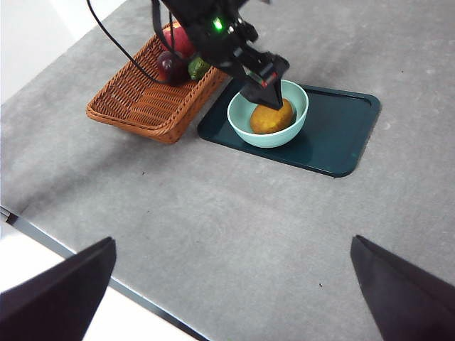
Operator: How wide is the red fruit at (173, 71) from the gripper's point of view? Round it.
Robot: 0.06 m.
